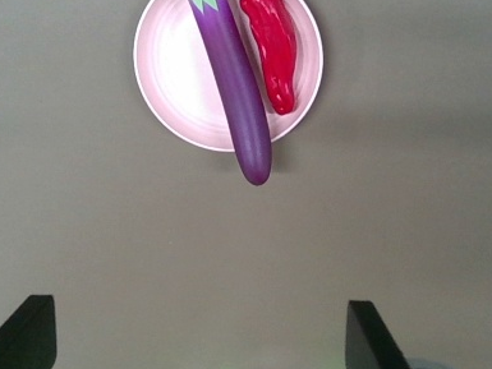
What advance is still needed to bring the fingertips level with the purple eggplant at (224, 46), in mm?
Something like 322 mm.

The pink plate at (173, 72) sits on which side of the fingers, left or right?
Looks like left.

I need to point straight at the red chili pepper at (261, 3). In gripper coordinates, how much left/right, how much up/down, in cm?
You'd move 3.7 cm to the right and 16.7 cm up.

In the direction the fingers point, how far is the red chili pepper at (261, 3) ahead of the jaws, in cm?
Roughly 32.2 cm ahead of the tips.

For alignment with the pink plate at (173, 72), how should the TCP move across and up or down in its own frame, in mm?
The alignment correction needed for the pink plate at (173, 72) in gripper coordinates is 55 mm to the left and 105 mm up.

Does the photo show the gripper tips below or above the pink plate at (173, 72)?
The gripper tips appear below the pink plate at (173, 72) in the photo.

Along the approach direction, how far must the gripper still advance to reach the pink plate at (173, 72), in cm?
Looks like 38.4 cm.

